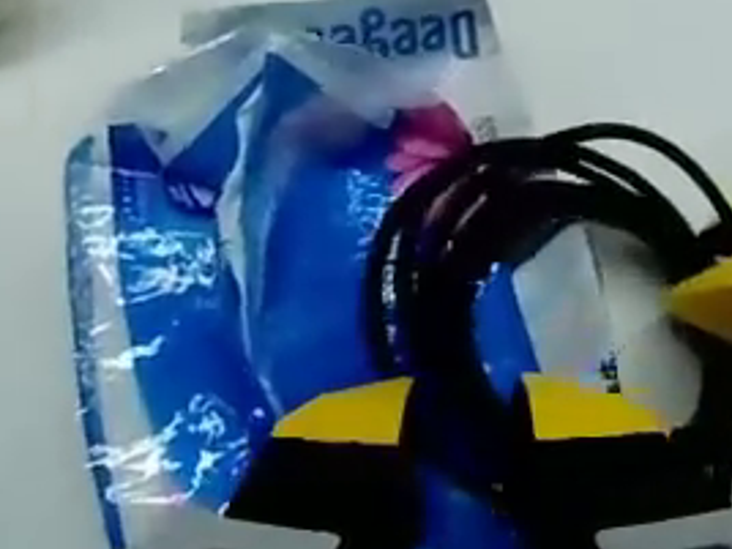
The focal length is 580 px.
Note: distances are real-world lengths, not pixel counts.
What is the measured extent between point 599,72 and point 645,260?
3.05 inches

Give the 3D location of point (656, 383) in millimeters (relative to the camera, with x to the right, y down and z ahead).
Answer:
(81, 35, 151)

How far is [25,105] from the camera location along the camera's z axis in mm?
180

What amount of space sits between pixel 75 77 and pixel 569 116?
0.18 m

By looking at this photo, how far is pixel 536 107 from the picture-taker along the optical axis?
0.19 m

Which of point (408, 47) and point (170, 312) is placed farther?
point (408, 47)

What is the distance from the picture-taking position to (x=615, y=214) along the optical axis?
15.4 centimetres

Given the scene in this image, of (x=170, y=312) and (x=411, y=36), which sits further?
(x=411, y=36)

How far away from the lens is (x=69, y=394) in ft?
0.48

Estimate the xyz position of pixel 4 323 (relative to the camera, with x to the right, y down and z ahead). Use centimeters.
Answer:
(-11.1, 2.2, 15.3)

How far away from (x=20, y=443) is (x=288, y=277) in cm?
9.7

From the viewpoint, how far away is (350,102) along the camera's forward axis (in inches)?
5.93

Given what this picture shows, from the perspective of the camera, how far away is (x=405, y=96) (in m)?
0.16

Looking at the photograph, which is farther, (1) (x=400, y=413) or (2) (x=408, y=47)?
(2) (x=408, y=47)

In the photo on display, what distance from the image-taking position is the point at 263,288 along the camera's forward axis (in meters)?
0.14

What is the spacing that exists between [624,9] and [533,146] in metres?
0.11

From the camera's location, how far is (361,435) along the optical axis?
0.310 ft

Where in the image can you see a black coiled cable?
(517, 269)
